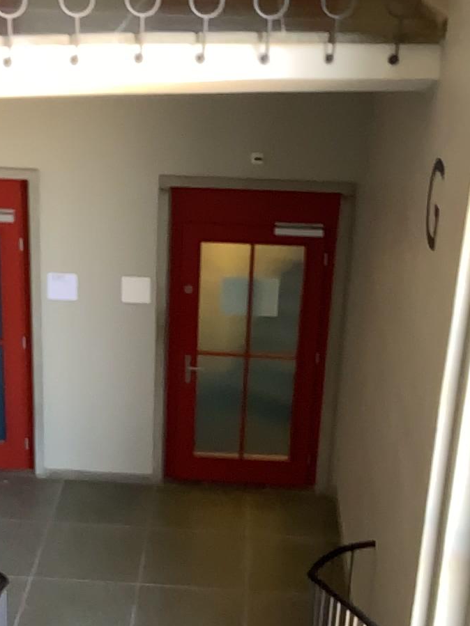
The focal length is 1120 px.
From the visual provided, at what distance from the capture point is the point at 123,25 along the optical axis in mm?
4861

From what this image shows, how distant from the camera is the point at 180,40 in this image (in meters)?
4.92

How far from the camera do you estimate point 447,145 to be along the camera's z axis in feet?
16.5

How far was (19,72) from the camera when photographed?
471 cm

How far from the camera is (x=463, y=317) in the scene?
4.71 metres

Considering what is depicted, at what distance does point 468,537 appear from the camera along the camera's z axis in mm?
4730
